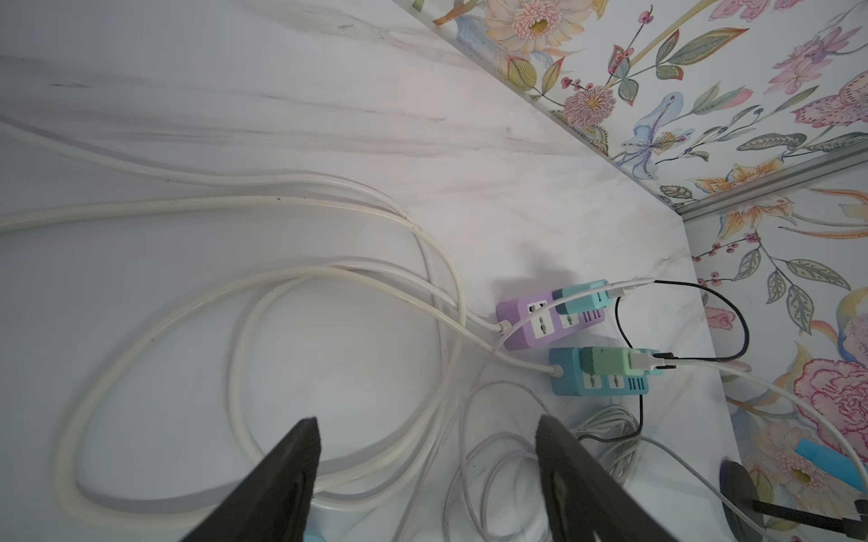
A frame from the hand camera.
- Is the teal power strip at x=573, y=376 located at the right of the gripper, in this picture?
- Yes.
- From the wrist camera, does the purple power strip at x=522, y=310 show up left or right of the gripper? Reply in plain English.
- The side of the gripper that the purple power strip at x=522, y=310 is on is the right.
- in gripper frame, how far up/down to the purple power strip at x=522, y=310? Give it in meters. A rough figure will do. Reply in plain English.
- In the gripper's own frame, the vertical correction needed to align with the purple power strip at x=522, y=310 is 0.09 meters down.
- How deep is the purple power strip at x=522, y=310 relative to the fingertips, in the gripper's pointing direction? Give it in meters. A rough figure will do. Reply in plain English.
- Moving straight along its axis, the tool tip reaches the level of the purple power strip at x=522, y=310 after 0.19 meters.
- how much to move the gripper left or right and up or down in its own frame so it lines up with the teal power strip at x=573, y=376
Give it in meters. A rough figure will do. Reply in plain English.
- The sideways and vertical offset from the gripper's axis to the teal power strip at x=573, y=376 is 0.15 meters right and 0.16 meters down.
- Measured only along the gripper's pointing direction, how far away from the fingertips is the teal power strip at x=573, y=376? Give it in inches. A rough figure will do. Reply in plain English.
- The gripper's remaining advance to be level with the teal power strip at x=573, y=376 is 7 inches.
